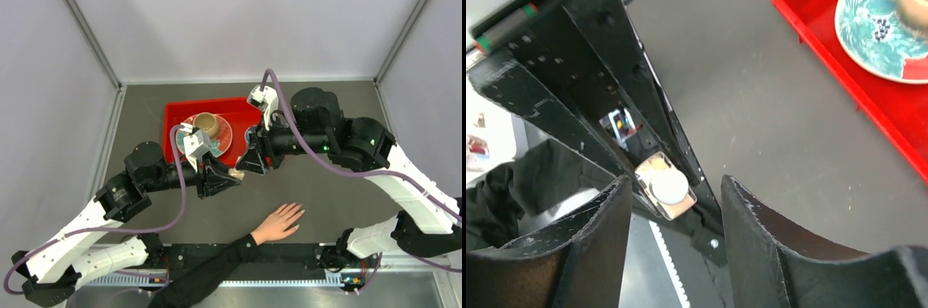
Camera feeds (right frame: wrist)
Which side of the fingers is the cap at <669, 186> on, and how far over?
Left: 0.4 cm.
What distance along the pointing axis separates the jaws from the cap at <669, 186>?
0.7 cm.
